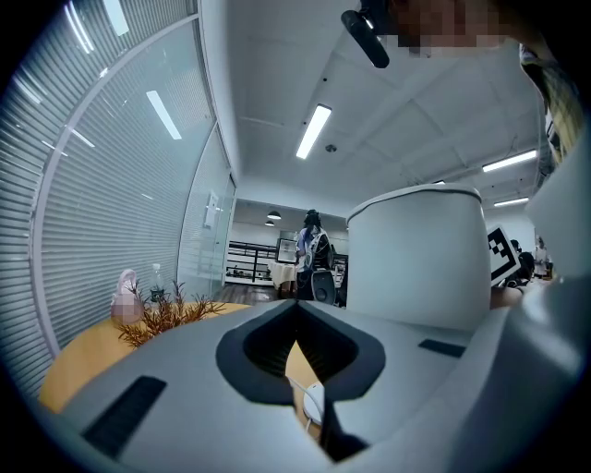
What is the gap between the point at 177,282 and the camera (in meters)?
1.029

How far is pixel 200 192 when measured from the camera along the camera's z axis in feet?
4.361

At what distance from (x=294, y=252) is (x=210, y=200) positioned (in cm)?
189.6

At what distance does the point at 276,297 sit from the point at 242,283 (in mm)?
1086

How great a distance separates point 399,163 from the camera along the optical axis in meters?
3.127

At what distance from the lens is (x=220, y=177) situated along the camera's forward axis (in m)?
1.861

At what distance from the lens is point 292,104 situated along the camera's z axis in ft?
6.758

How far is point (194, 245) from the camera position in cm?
136.3

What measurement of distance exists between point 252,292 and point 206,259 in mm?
1481

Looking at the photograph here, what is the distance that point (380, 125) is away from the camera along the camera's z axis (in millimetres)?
2185

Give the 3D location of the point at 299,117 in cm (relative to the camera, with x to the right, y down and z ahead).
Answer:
(7.5, -236.1, 235.9)

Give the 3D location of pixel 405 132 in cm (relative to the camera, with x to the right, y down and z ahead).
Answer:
(236.5, -217.5, 213.0)

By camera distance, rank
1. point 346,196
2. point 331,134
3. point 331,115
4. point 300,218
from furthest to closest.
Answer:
1. point 300,218
2. point 346,196
3. point 331,134
4. point 331,115

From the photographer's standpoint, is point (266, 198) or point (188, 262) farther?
point (266, 198)

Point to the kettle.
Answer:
[420,260]

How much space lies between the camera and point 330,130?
8.708 ft

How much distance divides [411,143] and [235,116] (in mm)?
3706

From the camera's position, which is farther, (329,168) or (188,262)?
(329,168)
